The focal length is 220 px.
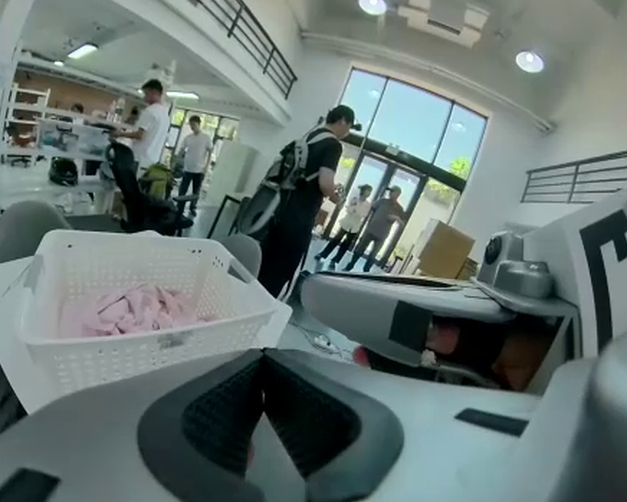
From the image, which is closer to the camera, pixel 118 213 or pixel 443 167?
pixel 118 213

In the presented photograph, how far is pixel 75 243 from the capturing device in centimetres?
23.9

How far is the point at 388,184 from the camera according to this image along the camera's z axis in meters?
5.157

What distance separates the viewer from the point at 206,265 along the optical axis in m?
0.482

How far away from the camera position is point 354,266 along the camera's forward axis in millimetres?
4291

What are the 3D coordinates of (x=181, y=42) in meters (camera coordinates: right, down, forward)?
(-1.501, -2.661, 1.713)

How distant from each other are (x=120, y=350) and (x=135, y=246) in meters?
0.245

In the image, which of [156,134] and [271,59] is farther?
[271,59]

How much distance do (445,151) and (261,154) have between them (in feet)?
15.106

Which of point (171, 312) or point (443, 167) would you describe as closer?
point (171, 312)

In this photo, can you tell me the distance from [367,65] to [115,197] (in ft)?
20.155

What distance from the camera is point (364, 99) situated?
482.9 centimetres

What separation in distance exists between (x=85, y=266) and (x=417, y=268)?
13.358 feet

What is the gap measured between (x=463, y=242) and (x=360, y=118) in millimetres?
3678

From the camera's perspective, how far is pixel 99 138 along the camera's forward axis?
5.046 ft

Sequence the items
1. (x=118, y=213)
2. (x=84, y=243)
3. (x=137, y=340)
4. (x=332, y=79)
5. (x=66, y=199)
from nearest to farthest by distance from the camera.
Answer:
(x=137, y=340), (x=84, y=243), (x=66, y=199), (x=118, y=213), (x=332, y=79)

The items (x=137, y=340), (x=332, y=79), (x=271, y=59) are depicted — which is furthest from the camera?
(x=332, y=79)

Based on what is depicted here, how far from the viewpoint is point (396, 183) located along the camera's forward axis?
512.0 cm

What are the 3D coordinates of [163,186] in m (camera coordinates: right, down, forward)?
(-1.598, -0.705, 1.920)

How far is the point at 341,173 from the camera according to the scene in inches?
209.29

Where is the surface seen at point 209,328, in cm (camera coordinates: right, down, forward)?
(-13.8, 11.0, 26.7)

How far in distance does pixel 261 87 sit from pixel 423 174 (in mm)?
4097

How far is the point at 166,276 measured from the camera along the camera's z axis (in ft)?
1.365
